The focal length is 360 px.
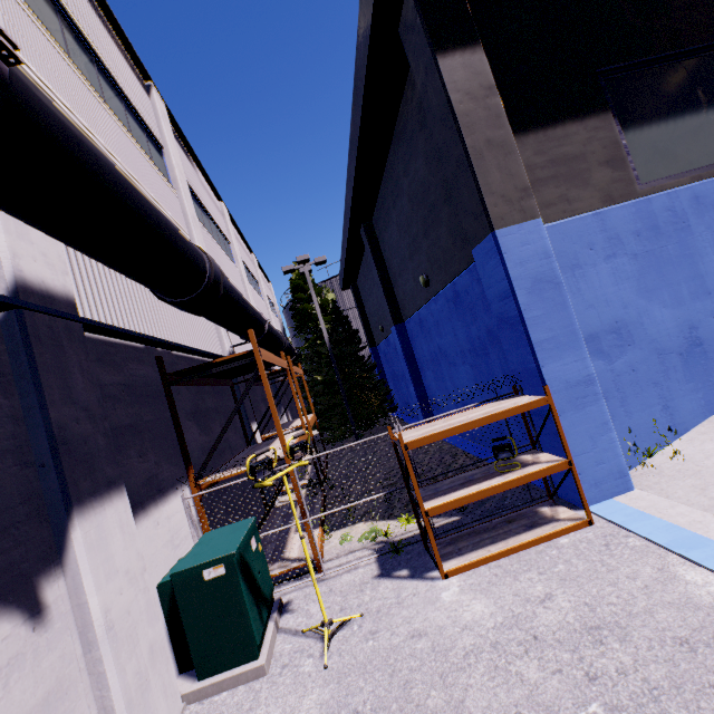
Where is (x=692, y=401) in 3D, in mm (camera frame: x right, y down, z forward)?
(6478, 852, 6898)

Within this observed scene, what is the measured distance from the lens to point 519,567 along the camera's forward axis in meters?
5.15

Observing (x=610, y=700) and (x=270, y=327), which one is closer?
(x=610, y=700)

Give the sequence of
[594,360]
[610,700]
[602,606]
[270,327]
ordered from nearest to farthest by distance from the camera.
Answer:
[610,700] → [602,606] → [594,360] → [270,327]

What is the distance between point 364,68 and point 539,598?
10.7 m

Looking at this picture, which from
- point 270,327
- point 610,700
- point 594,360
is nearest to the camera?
point 610,700

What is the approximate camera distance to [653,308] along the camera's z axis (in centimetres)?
699

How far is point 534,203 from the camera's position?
21.2ft

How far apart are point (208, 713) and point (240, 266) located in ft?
61.9

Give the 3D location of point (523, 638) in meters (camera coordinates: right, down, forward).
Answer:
(1.85, 3.12, 3.96)

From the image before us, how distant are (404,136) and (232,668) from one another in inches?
475

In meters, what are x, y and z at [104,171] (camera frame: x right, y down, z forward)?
(-2.46, -1.81, 3.47)

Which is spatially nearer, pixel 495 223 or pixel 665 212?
pixel 495 223

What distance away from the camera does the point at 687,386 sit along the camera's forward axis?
6.91m

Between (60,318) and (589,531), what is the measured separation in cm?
789

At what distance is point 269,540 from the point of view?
27.8ft

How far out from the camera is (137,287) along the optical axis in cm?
706

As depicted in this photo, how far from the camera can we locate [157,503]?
18.2 ft

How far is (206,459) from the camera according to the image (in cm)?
678

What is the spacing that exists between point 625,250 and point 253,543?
868 cm

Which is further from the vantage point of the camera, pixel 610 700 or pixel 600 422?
pixel 600 422

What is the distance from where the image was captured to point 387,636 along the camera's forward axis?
15.1 ft

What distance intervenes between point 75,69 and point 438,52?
23.7 feet
